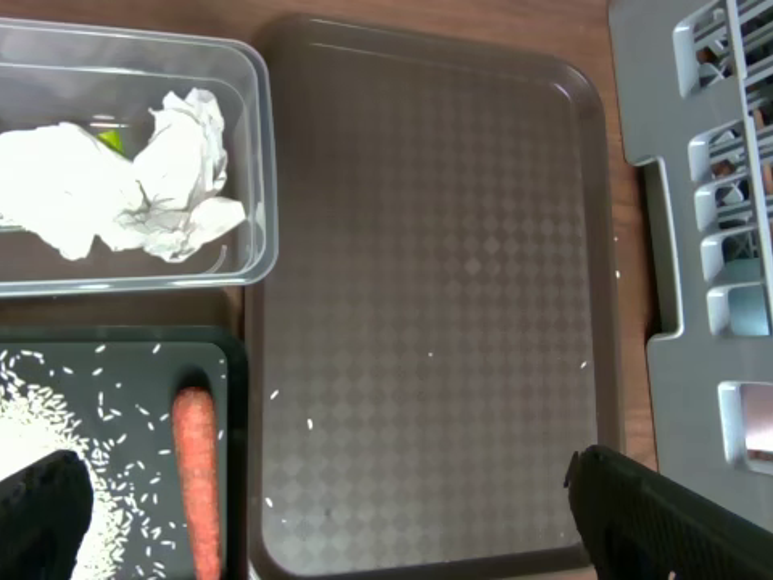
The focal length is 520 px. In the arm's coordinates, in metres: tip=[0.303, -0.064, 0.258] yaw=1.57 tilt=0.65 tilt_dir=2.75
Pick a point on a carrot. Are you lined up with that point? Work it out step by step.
Carrot: at (195, 405)
Going straight down, the gripper lands at: (213, 396)
Error right in the picture ≈ -0.011 m
Error up in the picture ≈ -0.005 m
Picture right, in the arm's axes = (cos(yaw), sin(yaw)) = (cos(1.57), sin(1.57)) = (0.001, 1.000)
Picture up, in the arm's axes = (-sin(yaw), cos(yaw)) = (-1.000, 0.001)
Move = error right × picture right + error up × picture up = -0.011 × (0.001, 1.000) + (-0.005) × (-1.000, 0.001) = (0.005, -0.011) m
Goal = tip + move = (0.303, -0.064) + (0.005, -0.011) = (0.308, -0.075) m
Length of the move = √(0.005² + (-0.011)²) = 0.012 m
Lined up (within 0.02 m)? 0.012 < 0.02, so yes
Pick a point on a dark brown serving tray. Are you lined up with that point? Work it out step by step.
Dark brown serving tray: at (430, 308)
Going straight down, the gripper lands at: (213, 396)
Error right in the picture ≈ 0.162 m
Error up in the picture ≈ 0.063 m
Picture right, in the arm's axes = (cos(yaw), sin(yaw)) = (cos(1.57), sin(1.57)) = (0.001, 1.000)
Picture up, in the arm's axes = (-sin(yaw), cos(yaw)) = (-1.000, 0.001)
Move = error right × picture right + error up × picture up = 0.162 × (0.001, 1.000) + 0.063 × (-1.000, 0.001) = (-0.063, 0.162) m
Goal = tip + move = (0.303, -0.064) + (-0.063, 0.162) = (0.240, 0.098) m
Length of the move = √((-0.063)² + 0.162²) = 0.174 m
Lined up (within 0.02 m)? 0.174 ≥ 0.02, so no
